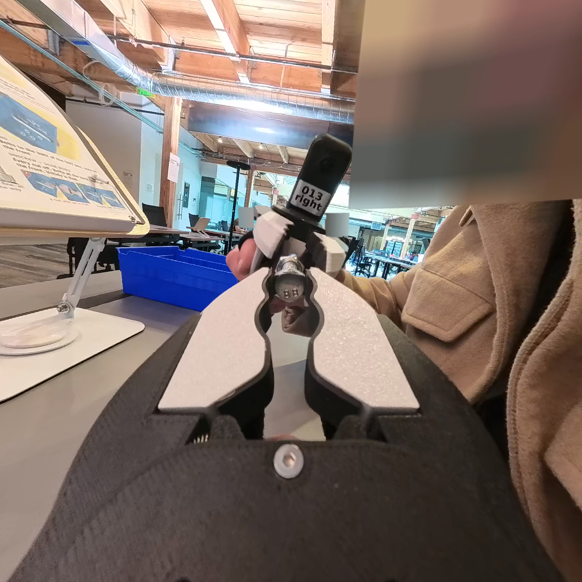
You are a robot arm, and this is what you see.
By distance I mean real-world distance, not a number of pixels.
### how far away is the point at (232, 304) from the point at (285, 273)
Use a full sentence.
A straight line from the point at (285, 273) to the point at (232, 304) would be 36mm long.

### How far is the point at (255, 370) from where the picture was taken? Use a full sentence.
The distance from the camera to the point at (255, 370) is 72mm.

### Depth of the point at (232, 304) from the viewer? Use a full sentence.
The camera sees the point at (232, 304) at a depth of 99mm.

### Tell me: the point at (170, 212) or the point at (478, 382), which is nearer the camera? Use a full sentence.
The point at (170, 212) and the point at (478, 382) differ in depth, and the closer of them is the point at (478, 382).

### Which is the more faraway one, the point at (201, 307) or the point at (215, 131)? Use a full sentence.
Seen from the camera, of the point at (201, 307) and the point at (215, 131) the further one is the point at (215, 131).

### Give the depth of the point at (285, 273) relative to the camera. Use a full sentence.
From where the picture was taken, the point at (285, 273) is about 124mm away.

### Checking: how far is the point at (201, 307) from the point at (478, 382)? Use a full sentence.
The distance of the point at (201, 307) from the point at (478, 382) is about 480mm.

